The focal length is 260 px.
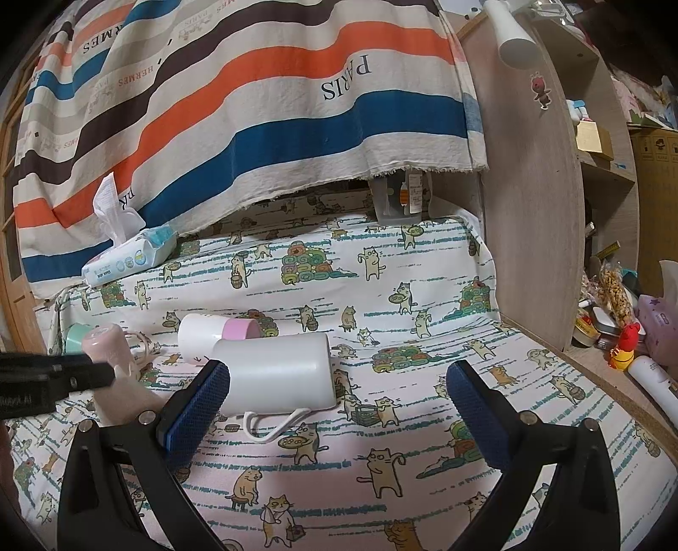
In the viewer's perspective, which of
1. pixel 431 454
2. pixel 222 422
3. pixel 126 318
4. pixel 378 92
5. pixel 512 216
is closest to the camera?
pixel 431 454

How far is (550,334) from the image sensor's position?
259 millimetres

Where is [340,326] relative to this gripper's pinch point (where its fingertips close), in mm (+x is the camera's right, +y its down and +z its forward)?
(1, 31, 297)

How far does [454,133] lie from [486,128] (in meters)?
0.065

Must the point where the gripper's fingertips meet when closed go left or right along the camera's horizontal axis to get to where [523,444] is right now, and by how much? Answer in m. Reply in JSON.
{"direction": "right", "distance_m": 0.052}

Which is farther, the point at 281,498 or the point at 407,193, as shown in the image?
the point at 407,193

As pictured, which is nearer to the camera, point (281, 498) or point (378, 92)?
point (281, 498)

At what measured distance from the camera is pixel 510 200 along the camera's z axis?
1.014 ft

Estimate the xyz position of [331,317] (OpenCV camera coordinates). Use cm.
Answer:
(-1.2, 5.1, 42.2)

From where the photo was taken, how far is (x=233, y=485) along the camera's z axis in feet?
0.501

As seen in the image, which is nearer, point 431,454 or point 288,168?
point 431,454

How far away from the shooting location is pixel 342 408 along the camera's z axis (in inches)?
9.42

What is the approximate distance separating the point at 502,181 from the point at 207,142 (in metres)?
0.478

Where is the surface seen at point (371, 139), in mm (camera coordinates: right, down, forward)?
(44, -195, 304)

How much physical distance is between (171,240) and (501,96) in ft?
2.044

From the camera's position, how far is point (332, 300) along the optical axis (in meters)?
0.408

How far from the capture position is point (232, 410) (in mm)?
212

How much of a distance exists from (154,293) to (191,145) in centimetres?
26.3

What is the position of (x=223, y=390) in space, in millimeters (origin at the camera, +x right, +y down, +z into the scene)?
(-50, 45, 99)

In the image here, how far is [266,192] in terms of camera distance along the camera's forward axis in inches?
13.13

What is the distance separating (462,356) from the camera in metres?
0.296

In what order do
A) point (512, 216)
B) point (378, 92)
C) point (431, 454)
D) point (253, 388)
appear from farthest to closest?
point (512, 216) → point (378, 92) → point (253, 388) → point (431, 454)

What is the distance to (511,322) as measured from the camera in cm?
34.5

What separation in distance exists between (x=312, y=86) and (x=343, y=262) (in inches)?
11.67

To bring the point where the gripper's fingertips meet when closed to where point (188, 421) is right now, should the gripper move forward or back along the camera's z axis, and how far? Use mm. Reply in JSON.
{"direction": "back", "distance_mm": 62}

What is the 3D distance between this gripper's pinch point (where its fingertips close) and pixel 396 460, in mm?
121

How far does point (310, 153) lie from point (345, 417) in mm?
353
